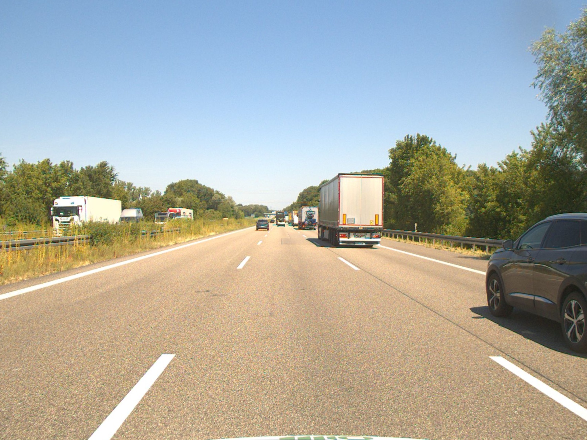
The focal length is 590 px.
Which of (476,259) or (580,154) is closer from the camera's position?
(580,154)

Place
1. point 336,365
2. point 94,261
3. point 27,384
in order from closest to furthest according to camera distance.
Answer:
point 27,384 < point 336,365 < point 94,261

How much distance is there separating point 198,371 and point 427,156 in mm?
53878

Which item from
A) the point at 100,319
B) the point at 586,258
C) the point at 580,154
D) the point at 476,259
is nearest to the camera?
the point at 586,258

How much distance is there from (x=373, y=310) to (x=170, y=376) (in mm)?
5037

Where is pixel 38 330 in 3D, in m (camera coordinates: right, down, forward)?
(-3.42, 1.41, 7.95)

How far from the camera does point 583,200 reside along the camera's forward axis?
82.3ft

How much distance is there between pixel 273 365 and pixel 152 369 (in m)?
1.23

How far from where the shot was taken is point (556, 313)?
7.75 metres

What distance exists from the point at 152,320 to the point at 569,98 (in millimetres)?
19485

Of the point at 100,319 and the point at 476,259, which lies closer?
the point at 100,319

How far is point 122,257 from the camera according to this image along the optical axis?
2263 cm

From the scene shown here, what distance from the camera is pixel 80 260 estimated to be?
19978 millimetres

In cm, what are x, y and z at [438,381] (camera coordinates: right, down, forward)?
(142, 150, 578)

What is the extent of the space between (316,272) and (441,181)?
33562 millimetres

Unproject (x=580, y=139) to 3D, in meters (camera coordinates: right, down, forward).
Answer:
(11.69, -3.12, 24.07)

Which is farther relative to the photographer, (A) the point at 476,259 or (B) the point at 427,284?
(A) the point at 476,259

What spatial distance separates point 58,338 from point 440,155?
46193mm

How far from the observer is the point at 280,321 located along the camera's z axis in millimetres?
8900

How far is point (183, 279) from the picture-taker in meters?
14.8

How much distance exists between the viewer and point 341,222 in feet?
104

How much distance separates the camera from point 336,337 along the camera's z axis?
7.82 metres

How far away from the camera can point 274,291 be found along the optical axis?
1262 cm
